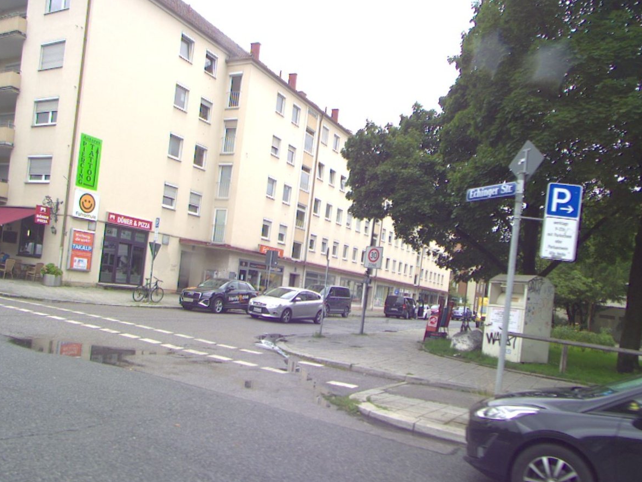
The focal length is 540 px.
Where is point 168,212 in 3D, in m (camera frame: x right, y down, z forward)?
(-8.65, -1.52, 30.56)

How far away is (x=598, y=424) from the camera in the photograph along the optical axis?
13.7 feet

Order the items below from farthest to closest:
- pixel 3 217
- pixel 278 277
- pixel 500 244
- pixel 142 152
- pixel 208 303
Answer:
pixel 278 277 > pixel 142 152 > pixel 3 217 > pixel 208 303 > pixel 500 244

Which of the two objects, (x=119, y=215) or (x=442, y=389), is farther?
(x=119, y=215)

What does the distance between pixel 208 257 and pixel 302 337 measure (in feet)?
58.6

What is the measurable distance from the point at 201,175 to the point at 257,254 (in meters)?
5.85

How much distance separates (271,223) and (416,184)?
21624mm

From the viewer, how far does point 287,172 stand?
125 feet

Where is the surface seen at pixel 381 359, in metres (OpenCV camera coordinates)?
(1.43, 2.68, 12.59)

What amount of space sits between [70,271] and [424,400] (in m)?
21.4

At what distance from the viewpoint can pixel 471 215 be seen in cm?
1529

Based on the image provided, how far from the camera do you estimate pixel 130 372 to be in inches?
1117

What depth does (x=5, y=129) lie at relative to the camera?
27.5m

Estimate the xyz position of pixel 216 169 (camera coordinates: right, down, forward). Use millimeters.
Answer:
(-6558, -4254, 34021)

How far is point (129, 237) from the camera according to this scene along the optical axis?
1112 inches

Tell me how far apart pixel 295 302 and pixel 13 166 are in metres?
16.8

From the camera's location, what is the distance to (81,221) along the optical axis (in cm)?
2557

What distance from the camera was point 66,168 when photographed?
1005 inches

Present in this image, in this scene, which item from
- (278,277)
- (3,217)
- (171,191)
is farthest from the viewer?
(278,277)

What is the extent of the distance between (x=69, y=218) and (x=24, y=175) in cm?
425

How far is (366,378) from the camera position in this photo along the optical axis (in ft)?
33.5

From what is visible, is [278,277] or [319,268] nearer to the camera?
[278,277]

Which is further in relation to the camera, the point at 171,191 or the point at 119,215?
the point at 171,191
